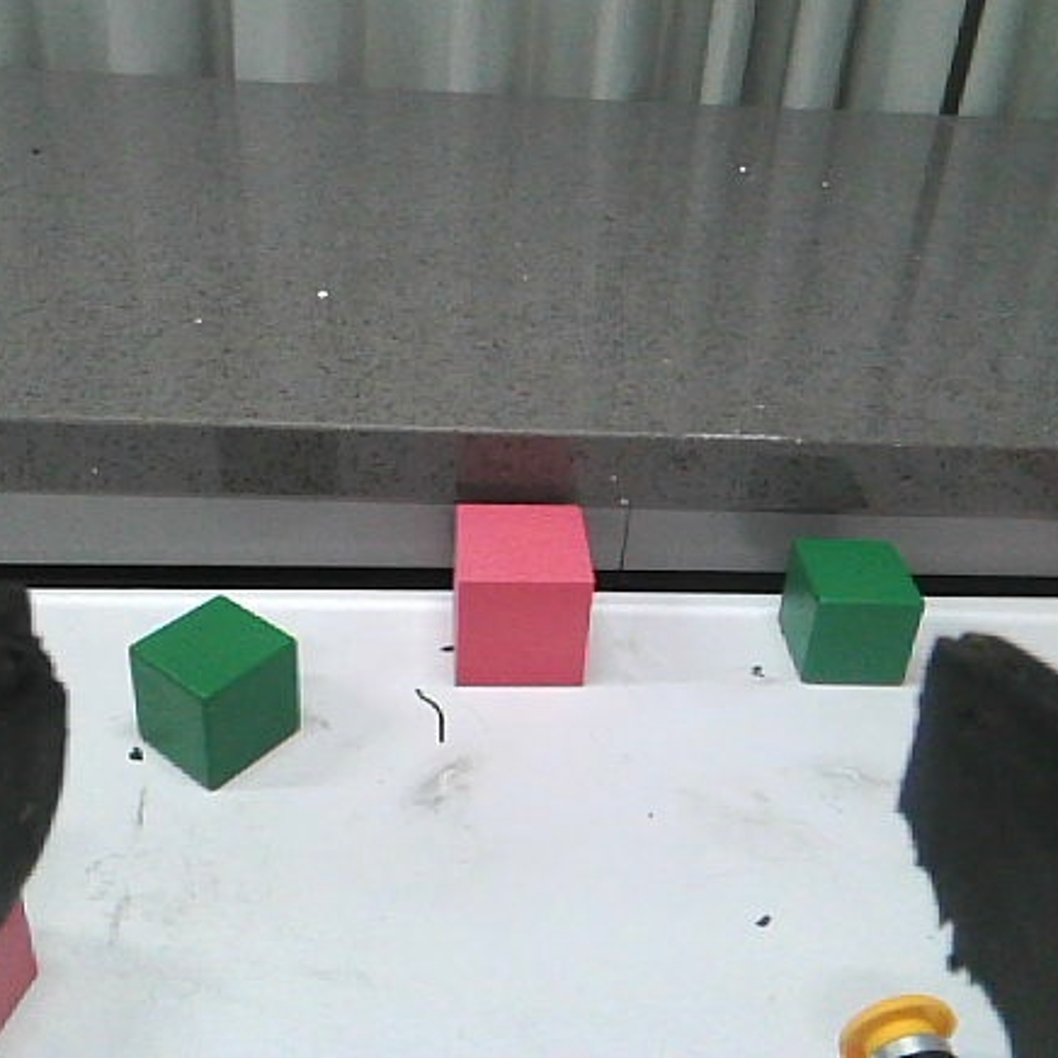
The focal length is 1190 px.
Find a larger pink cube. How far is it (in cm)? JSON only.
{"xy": [525, 561], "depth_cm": 52.1}
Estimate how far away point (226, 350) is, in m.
0.604
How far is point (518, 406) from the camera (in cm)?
57.2
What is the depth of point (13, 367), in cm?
57.6
